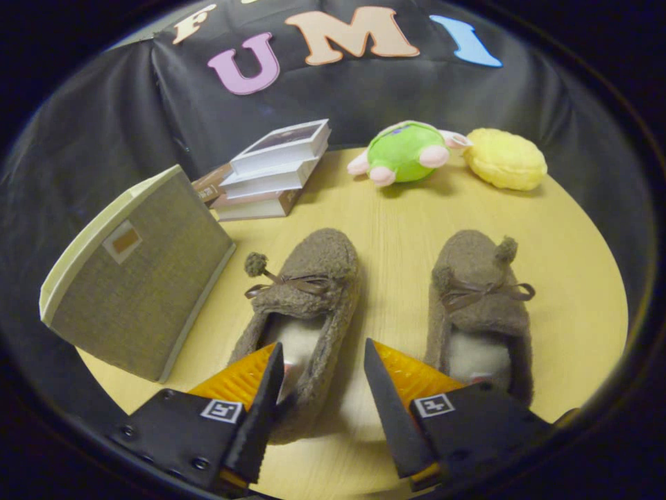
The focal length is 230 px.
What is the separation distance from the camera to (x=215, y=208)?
1.289ft

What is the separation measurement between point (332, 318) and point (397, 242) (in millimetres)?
155

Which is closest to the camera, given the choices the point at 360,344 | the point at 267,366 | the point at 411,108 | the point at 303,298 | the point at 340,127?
the point at 267,366

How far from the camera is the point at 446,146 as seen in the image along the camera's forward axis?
0.291m

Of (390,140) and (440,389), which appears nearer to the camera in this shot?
(440,389)

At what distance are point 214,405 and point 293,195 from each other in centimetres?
38.9

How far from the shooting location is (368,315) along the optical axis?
0.700ft

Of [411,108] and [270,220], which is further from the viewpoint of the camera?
[411,108]

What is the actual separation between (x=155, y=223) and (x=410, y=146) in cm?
36.8

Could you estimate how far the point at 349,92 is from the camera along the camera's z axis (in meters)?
0.576

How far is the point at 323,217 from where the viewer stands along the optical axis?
0.353 meters

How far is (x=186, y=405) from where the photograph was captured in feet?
0.170

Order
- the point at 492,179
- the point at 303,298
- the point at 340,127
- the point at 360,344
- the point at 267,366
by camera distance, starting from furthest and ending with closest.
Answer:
the point at 340,127 → the point at 492,179 → the point at 360,344 → the point at 303,298 → the point at 267,366

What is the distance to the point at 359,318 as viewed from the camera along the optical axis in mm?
213

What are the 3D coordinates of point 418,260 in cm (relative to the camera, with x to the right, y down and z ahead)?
(9.8, 1.3, 24.8)

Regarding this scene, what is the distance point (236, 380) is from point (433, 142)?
0.389 m

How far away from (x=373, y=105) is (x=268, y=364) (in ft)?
2.652

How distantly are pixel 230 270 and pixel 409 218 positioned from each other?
0.897 feet

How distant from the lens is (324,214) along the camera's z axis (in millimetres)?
358

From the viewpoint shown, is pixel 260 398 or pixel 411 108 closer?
pixel 260 398

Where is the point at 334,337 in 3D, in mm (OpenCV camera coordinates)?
(1, 72, 154)

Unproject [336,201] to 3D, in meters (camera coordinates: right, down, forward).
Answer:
(0.007, -0.094, 0.380)

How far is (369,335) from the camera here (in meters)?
0.197
